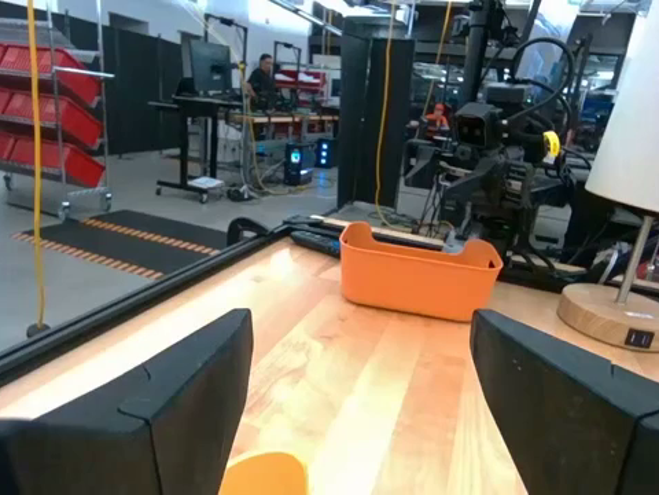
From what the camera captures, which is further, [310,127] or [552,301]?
[310,127]

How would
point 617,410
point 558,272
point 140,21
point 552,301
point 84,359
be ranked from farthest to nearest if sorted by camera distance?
point 140,21 > point 558,272 > point 552,301 > point 84,359 > point 617,410

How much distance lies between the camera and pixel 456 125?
59.6cm

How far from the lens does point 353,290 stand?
54.8 cm

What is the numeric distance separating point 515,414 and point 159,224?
416.5 centimetres

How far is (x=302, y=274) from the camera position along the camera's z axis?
666 millimetres

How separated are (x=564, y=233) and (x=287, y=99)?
3.947m

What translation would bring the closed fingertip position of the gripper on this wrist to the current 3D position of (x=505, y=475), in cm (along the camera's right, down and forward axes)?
(11.6, 14.2, 20.5)

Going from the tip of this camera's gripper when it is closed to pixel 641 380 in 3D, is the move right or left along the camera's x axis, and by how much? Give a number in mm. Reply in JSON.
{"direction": "right", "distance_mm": 39}

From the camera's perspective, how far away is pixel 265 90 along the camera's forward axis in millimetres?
4572

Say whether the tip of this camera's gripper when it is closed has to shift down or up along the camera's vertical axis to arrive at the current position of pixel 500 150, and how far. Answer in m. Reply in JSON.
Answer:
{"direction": "up", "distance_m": 0.149}

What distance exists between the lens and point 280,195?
496.0 cm

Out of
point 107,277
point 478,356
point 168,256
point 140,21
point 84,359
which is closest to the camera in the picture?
point 478,356

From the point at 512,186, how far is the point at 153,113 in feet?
17.365

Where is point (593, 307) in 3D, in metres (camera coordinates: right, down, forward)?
(0.347, 0.078, 0.580)

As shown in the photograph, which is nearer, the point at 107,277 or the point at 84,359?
the point at 84,359

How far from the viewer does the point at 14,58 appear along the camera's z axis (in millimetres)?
4109

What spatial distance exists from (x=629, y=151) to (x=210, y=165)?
4.721 metres

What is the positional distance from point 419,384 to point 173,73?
18.151ft

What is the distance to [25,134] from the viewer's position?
13.729 ft

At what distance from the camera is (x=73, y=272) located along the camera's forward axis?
282.7 cm

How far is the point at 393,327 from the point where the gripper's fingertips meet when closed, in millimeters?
428

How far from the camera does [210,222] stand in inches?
164.64

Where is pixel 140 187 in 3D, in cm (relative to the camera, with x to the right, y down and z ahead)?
(-216.1, -68.3, 508.0)

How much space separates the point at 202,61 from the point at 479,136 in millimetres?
4338

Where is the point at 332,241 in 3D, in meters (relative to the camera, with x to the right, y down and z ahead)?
(0.006, -0.011, 0.799)
